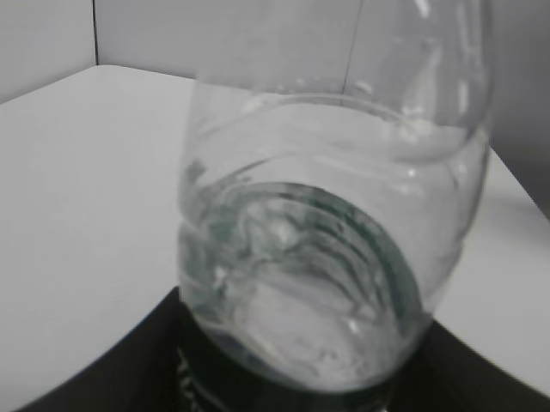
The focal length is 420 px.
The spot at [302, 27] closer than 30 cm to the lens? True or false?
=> False.
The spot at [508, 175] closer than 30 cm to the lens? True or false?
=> False.
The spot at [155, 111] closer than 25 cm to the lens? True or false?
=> False.
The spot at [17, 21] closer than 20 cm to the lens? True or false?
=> False.
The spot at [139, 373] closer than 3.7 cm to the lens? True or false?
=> False.
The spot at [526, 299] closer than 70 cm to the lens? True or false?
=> True.
